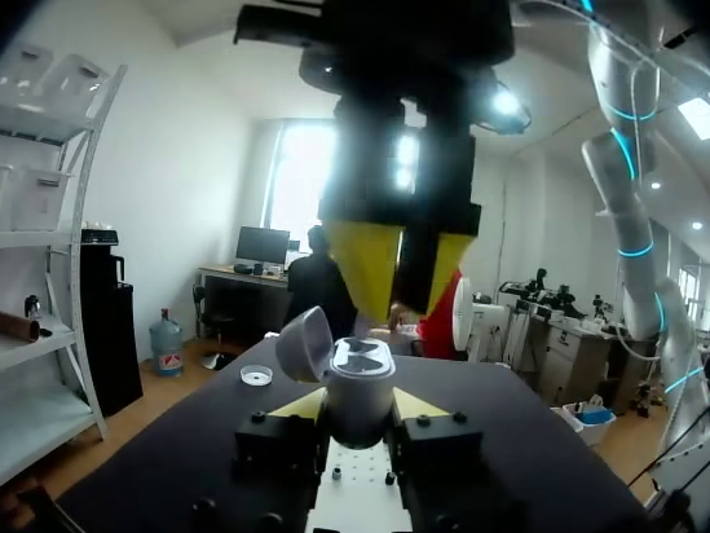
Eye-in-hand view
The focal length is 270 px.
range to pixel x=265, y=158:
2.7 m
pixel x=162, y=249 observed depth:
1.7 m
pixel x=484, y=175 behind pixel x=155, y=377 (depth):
1.3 m
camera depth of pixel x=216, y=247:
2.4 m
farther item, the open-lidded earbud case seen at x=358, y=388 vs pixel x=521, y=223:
Pixel x=521, y=223
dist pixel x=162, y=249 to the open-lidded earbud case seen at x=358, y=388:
2.2 m
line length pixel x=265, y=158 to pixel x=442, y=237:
3.1 m
